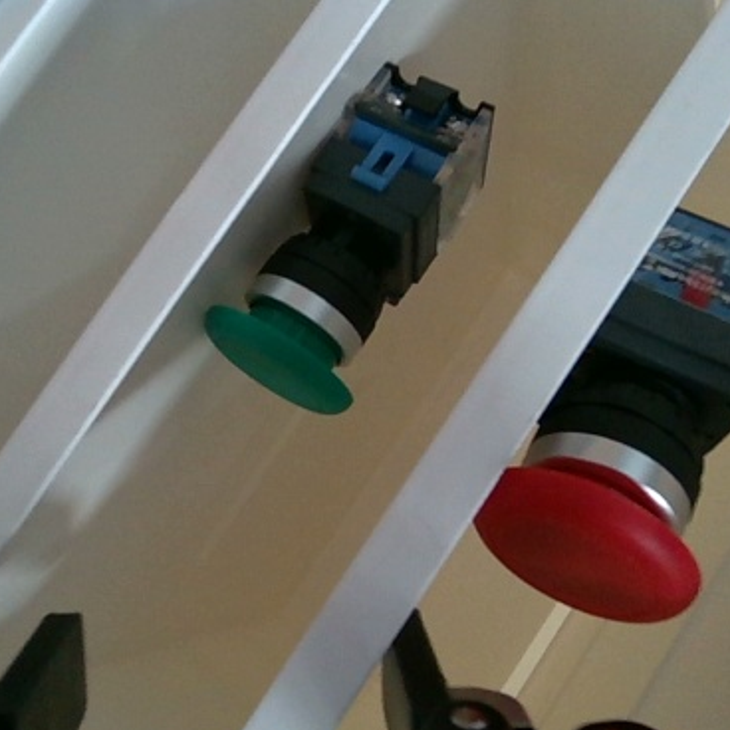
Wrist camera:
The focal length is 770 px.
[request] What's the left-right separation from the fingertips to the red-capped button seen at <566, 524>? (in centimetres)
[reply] 5.6cm to the right
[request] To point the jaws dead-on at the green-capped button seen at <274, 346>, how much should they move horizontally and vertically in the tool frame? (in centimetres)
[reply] 0.8cm to the right, 6.4cm up
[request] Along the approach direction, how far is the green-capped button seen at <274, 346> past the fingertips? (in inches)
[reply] 0.2in
